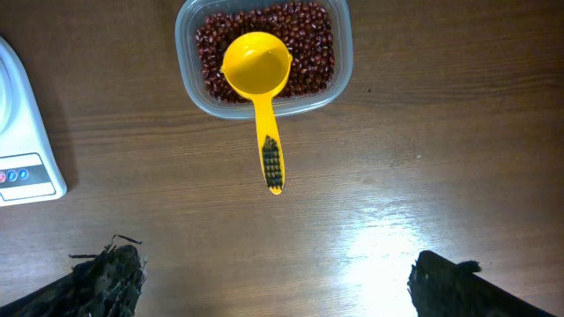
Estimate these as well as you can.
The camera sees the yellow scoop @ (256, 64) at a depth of 0.279 meters.
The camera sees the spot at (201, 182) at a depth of 0.364 meters.
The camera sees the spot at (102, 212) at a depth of 0.372 meters.
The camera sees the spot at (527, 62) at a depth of 0.336 meters.
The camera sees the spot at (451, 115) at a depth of 0.349 meters.
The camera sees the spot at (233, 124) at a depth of 0.348 meters.
